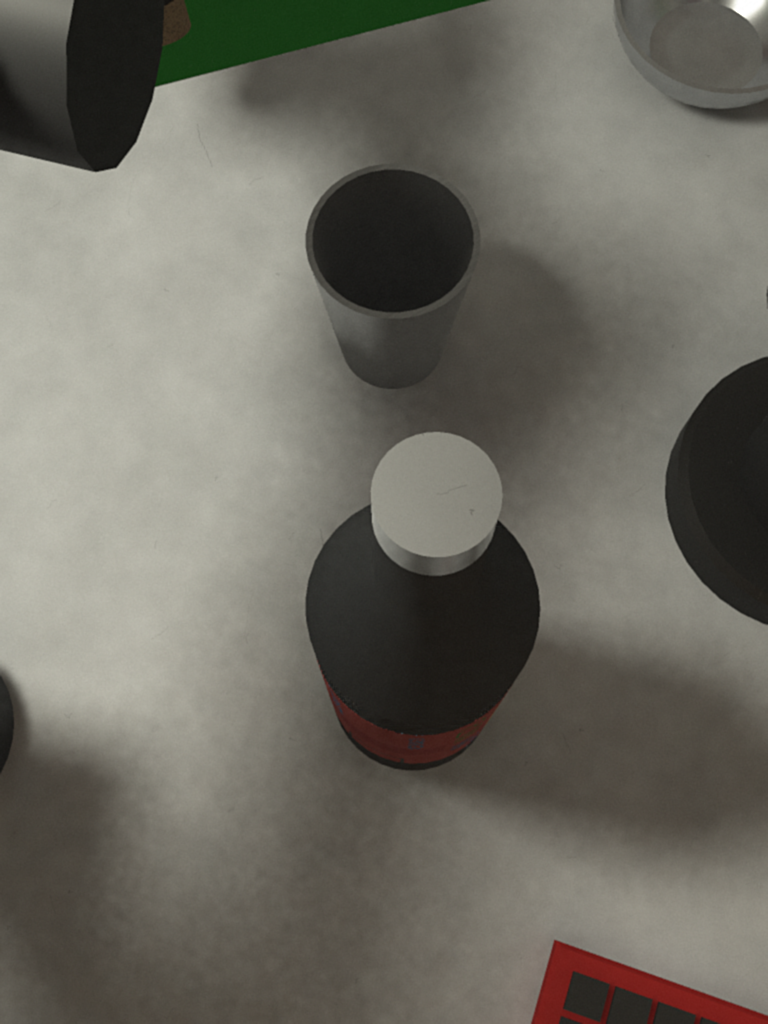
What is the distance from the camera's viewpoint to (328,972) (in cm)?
51.2

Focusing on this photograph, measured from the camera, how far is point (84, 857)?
20.77 inches

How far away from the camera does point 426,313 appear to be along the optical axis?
1.626 feet

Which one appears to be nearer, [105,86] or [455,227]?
[105,86]

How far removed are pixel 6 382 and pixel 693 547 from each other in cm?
35.7

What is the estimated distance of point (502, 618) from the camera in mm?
340

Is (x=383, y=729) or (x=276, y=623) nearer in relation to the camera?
(x=383, y=729)

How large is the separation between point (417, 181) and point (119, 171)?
0.660ft

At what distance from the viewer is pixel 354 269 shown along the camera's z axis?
0.572 m

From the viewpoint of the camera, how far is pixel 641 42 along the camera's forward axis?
25.52 inches

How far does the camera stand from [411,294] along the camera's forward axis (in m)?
0.601

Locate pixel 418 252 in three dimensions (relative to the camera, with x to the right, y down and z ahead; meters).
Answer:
(0.017, -0.128, 0.567)

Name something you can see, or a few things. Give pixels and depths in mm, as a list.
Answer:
- cup [392,267]: 583 mm

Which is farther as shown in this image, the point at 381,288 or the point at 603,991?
the point at 381,288

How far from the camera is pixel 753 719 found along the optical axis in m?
0.545

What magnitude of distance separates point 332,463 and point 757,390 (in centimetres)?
21.1

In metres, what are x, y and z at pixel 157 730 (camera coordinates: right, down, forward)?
(-0.107, 0.103, 0.544)

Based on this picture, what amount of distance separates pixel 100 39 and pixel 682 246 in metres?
0.395
